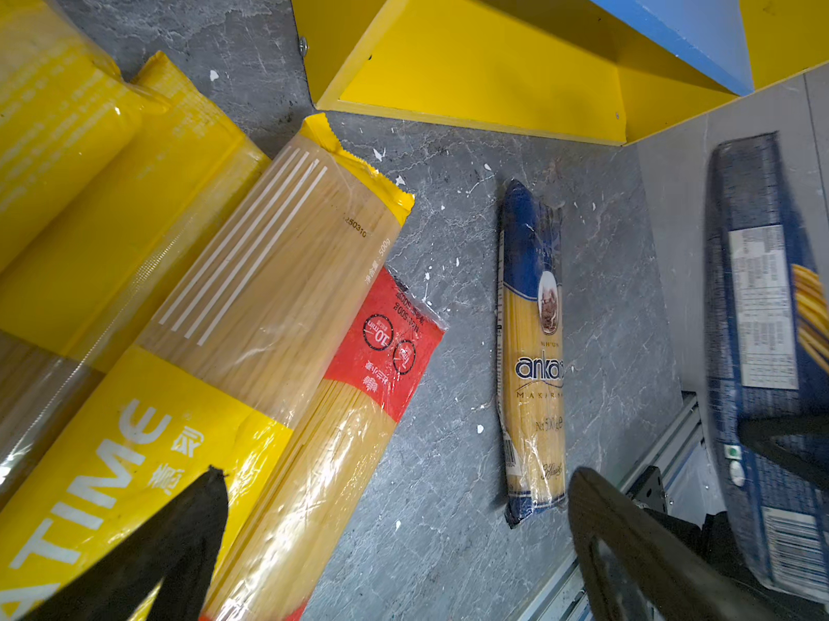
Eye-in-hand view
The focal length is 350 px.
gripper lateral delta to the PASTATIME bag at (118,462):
left by 10.0 centimetres
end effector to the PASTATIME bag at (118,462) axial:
2.7 centimetres
